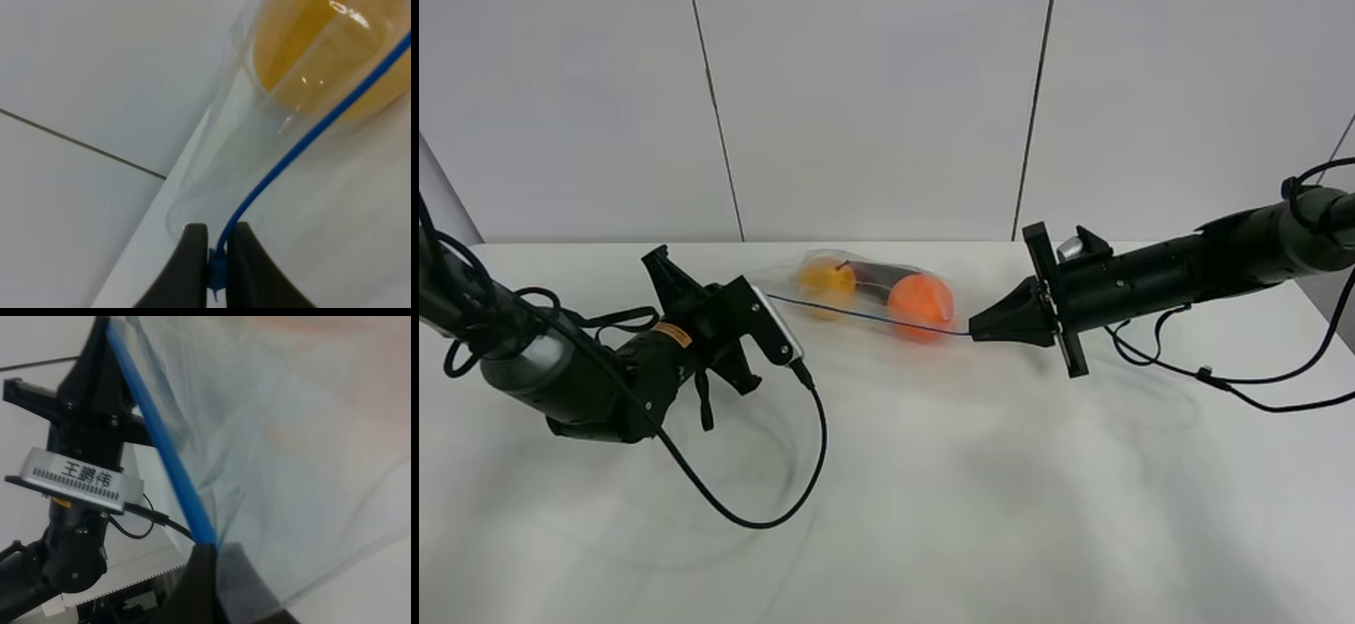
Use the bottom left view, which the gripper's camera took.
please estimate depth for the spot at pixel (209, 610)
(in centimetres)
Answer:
About 8.2 centimetres.
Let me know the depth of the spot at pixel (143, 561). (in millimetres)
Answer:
Roughly 1319 millimetres from the viewpoint.
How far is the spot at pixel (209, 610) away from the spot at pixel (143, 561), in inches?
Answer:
50.5 inches or so.
